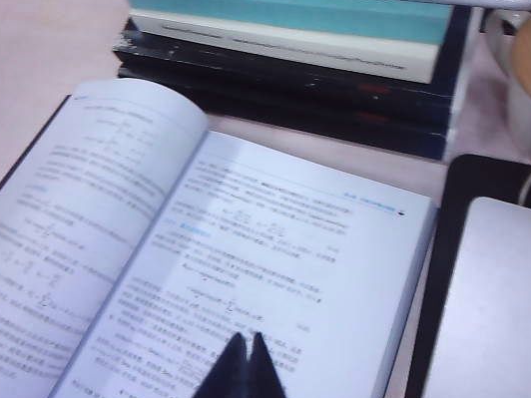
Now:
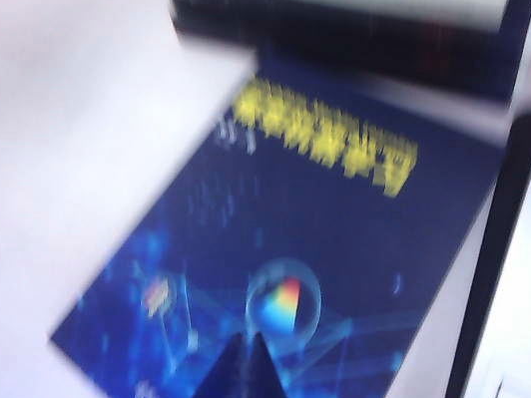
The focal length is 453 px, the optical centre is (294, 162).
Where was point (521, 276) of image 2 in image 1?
[461, 319]
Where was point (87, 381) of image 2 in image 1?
out of view
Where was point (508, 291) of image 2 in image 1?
[450, 334]
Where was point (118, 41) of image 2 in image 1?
[62, 87]
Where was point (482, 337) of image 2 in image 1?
[427, 381]
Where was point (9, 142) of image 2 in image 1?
out of view
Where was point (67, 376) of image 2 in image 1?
out of view
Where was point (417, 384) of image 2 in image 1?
out of view
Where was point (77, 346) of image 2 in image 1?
out of view
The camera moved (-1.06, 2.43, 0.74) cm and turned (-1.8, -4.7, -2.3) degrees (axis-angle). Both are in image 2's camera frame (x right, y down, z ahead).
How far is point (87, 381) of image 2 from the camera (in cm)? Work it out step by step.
Same point in image 1: out of view, so can't triangulate
Depth ~ 29.1 cm
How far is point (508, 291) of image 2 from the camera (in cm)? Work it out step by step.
Same point in image 1: (450, 334)
Lens distortion: small
Without the rotation = (450, 334) rotated by (1.8, 4.7, 2.3) degrees = (484, 330)
Disparity in y = 330 - 291 = 39 px
Pixels from centre = 330 - 162 = 168 px
Depth = (focal length * move down - pixels from centre * move ahead) / disparity = (453 * 2.43 - 168 * 0.74) / 39 = (1100.79 - 124.32) / 39 = 976.47 / 39 = 25.0 cm
